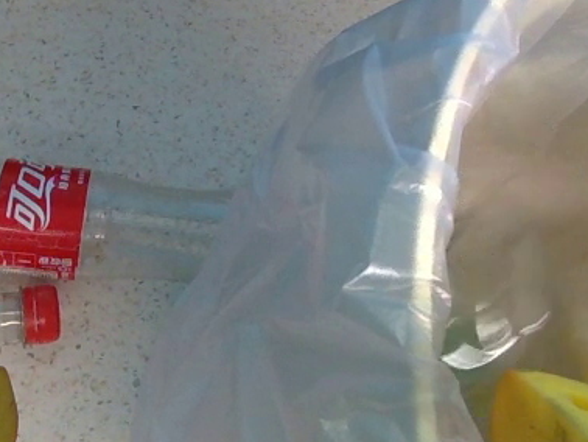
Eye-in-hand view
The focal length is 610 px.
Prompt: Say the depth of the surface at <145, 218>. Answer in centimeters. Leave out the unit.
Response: 33.2

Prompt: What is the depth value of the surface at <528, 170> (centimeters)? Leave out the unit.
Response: 25.9

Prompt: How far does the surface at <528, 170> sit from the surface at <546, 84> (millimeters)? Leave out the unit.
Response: 63

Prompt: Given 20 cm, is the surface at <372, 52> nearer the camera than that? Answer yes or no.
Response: yes

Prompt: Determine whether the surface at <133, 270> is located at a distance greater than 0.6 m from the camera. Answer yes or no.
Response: no

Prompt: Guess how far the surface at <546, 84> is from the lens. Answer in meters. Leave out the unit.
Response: 0.202

